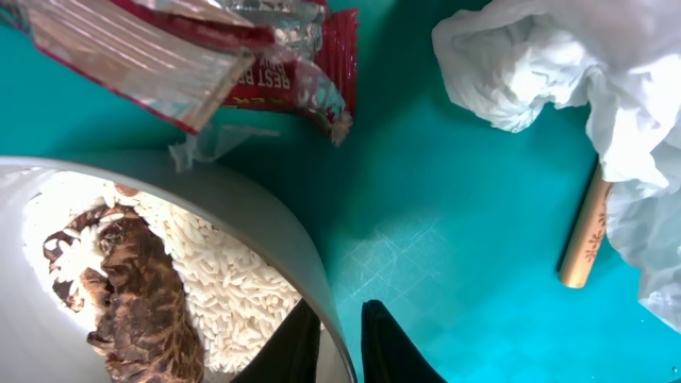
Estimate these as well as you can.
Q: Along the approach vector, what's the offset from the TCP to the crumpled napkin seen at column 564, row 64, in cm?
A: 0.7 cm
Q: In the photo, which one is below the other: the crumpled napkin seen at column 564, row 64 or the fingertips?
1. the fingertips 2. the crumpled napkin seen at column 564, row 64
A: 1. the fingertips
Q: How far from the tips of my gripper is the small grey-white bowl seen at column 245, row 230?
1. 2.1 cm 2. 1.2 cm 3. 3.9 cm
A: 3. 3.9 cm
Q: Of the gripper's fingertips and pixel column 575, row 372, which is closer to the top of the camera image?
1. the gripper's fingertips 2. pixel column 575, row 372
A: 1. the gripper's fingertips
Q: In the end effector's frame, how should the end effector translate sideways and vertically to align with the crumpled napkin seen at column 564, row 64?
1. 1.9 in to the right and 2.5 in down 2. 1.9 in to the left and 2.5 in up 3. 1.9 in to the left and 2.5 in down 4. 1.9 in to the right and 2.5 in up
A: 4. 1.9 in to the right and 2.5 in up
